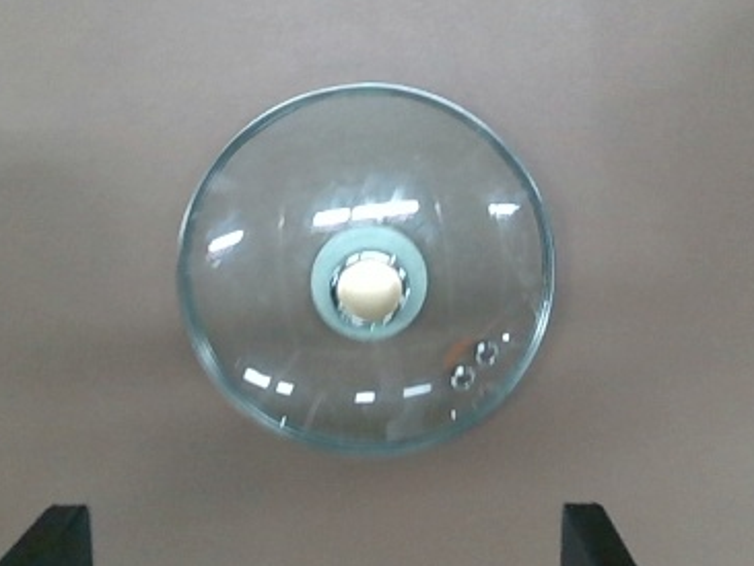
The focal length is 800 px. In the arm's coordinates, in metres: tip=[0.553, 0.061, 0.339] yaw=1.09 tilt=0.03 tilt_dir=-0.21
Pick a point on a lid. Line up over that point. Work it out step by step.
Lid: pixel (365, 278)
Going straight down, the gripper lands at: (357, 269)
Gap right in the picture ≈ 0.004 m
Gap up in the picture ≈ -0.006 m
Picture right, in the arm's axes = (cos(yaw), sin(yaw)) = (cos(1.09), sin(1.09)) = (0.462, 0.887)
Picture up, in the arm's axes = (-sin(yaw), cos(yaw)) = (-0.887, 0.462)
Move = gap right · picture right + gap up · picture up = 0.004 · (0.462, 0.887) + (-0.006) · (-0.887, 0.462) = (0.007, 0.001) m
Goal = tip + move = (0.553, 0.061) + (0.007, 0.001) = (0.560, 0.062) m
Distance to move = √(0.007² + 0.001²) = 0.007 m
Lined up before moving (within 0.02 m)? 0.007 < 0.02, so yes
